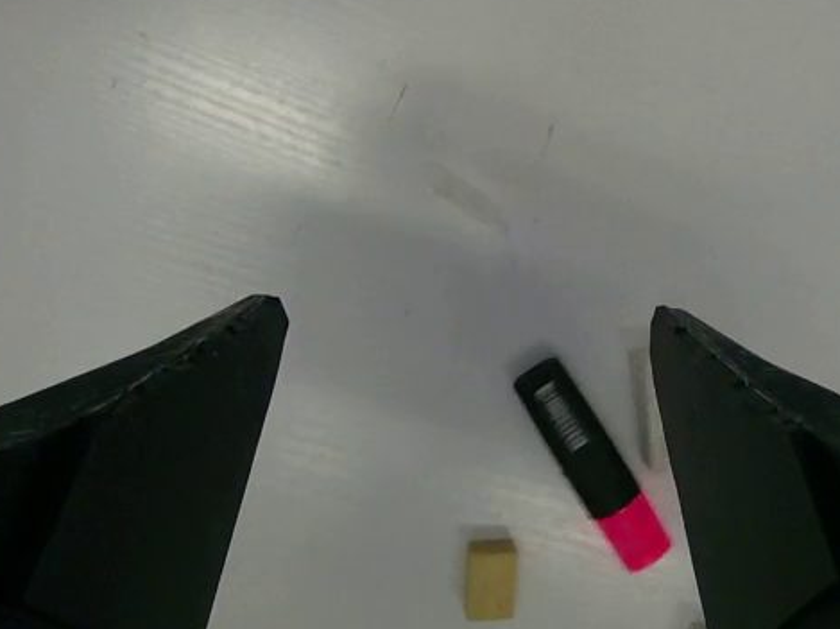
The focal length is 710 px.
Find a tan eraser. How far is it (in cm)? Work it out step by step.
Pixel: (493, 558)
Edges: (490, 540), (490, 619)
Size in pixels = 619 − 540 = 79 px
True size ≈ 3.5 cm
Distance = focal length × true size ÷ size in pixels = 710 × 3.5 ÷ 79 = 31.5 cm
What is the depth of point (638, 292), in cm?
31.4
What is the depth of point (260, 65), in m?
0.277
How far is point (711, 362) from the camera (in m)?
0.109
